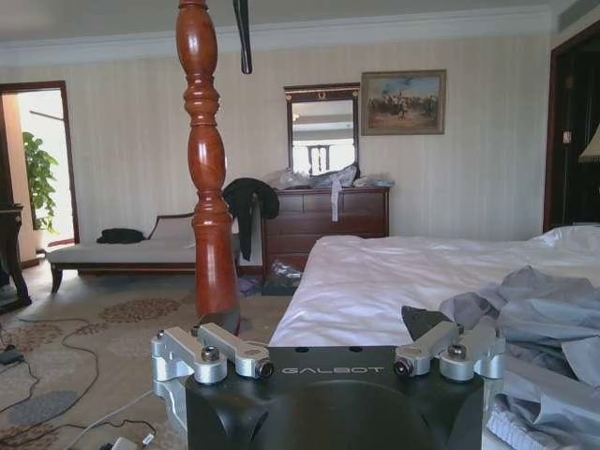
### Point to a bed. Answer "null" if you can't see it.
x=376, y=282

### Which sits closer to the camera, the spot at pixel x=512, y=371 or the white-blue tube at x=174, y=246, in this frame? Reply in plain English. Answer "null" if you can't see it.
null

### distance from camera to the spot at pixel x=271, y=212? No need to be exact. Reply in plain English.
11ft, roughly.

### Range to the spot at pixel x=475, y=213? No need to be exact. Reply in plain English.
It's about 12ft away.

